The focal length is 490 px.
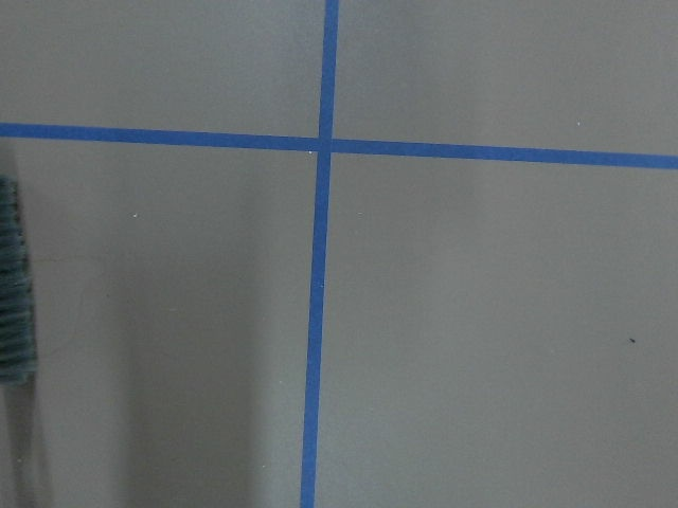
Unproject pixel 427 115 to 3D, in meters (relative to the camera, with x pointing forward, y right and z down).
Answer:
(0.355, 0.063, -0.099)

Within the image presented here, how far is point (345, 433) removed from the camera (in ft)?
1.15

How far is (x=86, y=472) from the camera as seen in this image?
0.34 m

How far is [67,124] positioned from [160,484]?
0.26 m

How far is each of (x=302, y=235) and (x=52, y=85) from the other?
20.8 cm

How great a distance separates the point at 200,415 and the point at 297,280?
0.12 m

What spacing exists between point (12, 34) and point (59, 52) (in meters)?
0.04

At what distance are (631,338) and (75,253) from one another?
40.5cm

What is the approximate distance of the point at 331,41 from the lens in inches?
13.92

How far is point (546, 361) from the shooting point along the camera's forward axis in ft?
1.16

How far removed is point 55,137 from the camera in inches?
13.69

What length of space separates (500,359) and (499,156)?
0.483 ft

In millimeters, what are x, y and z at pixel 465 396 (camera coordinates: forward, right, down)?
(353, 90, 104)

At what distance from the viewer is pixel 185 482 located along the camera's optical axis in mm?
347

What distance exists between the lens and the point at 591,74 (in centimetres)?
35.8

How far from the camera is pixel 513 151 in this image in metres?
0.36

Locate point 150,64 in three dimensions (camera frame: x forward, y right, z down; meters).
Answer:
(0.350, -0.135, -0.135)

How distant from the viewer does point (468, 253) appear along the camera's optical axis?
13.95 inches
